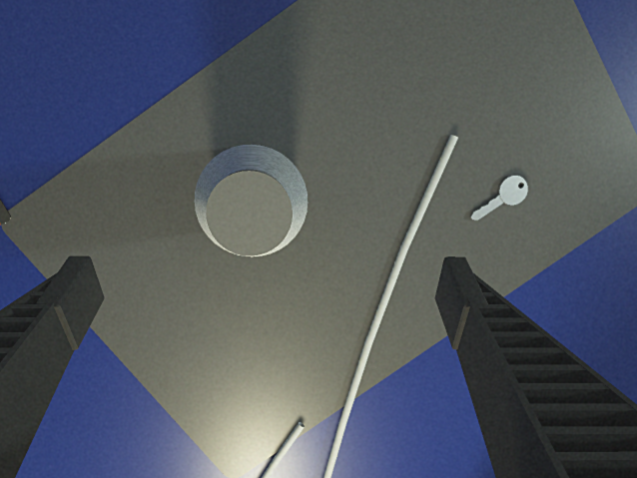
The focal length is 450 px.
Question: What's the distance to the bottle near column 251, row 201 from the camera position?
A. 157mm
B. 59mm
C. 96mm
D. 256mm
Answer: A. 157mm

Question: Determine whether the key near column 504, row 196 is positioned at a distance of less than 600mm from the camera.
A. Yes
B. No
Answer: A. Yes

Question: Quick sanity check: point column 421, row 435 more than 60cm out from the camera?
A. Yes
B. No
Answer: B. No

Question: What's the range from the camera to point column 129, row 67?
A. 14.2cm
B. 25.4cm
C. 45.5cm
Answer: B. 25.4cm

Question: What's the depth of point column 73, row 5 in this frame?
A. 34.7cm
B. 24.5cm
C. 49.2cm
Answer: B. 24.5cm

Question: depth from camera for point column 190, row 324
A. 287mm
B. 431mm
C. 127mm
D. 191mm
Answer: A. 287mm

